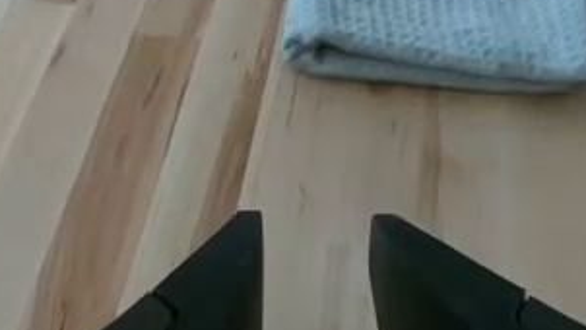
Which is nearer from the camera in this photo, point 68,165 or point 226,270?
point 226,270

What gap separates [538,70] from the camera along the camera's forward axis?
37.0 centimetres

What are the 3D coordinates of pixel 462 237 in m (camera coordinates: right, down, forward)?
(0.090, 0.038, 0.343)

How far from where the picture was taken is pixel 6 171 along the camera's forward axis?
0.344m

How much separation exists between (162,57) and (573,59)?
0.812ft

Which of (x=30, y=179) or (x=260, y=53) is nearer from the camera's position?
(x=30, y=179)

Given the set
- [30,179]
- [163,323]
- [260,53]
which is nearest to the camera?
[163,323]

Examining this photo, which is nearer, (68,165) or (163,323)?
(163,323)

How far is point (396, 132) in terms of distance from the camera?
37.8 cm

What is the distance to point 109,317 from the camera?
0.301 m

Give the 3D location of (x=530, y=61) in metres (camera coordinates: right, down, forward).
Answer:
(0.137, -0.061, 0.371)

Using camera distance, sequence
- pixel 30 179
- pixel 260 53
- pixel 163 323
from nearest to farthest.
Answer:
pixel 163 323, pixel 30 179, pixel 260 53

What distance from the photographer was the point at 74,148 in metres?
0.351

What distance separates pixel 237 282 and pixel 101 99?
1.027 ft

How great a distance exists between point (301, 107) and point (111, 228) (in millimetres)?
135

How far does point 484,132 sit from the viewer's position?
37.9 cm

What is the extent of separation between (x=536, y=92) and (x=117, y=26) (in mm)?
271

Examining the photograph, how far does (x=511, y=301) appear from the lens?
0.074 m

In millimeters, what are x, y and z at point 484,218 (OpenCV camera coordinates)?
(103, 29, 349)

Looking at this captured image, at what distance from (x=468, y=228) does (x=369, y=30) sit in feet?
0.423

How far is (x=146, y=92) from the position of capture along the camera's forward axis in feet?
1.239

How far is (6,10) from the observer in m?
0.411

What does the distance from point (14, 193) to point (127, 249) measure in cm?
7.5
